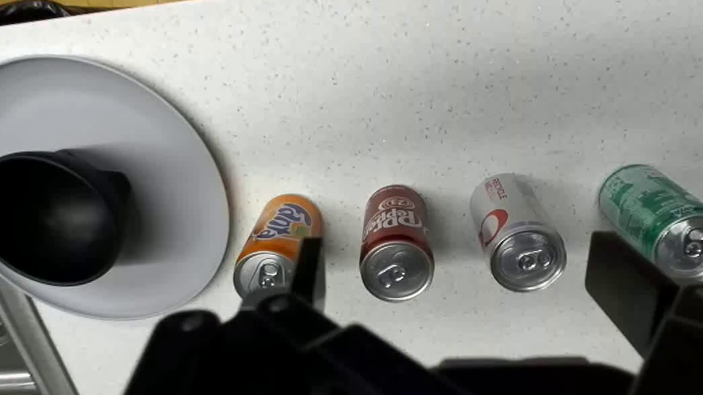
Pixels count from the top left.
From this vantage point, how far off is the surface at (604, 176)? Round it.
Approx. 17 inches.

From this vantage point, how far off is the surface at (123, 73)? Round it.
Approx. 16 inches.

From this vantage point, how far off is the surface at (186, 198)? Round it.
Approx. 18 inches.

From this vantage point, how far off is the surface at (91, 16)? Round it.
Approx. 16 inches.

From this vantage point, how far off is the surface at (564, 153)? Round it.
Approx. 17 inches.

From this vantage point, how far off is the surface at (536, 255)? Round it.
Approx. 14 inches.

